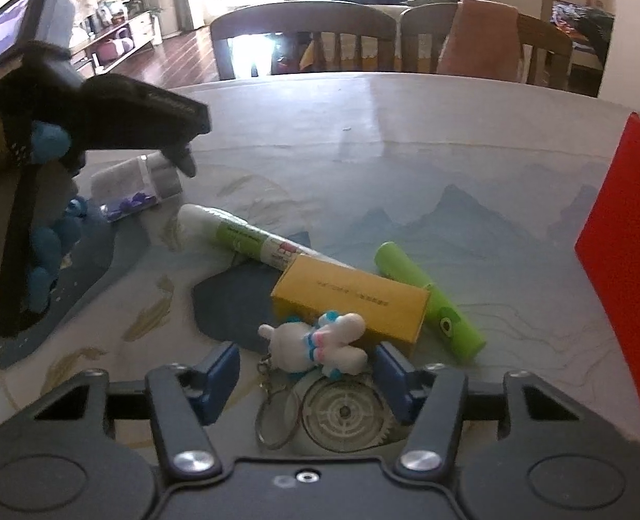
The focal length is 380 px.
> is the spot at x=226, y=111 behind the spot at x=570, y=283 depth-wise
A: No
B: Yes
B
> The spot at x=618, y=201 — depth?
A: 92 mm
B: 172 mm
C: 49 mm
B
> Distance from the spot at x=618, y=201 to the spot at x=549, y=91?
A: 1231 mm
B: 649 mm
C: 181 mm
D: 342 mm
D
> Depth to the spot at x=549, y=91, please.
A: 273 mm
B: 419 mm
B
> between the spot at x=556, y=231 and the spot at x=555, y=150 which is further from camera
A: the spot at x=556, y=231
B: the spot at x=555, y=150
B
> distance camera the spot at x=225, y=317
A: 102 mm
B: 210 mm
B
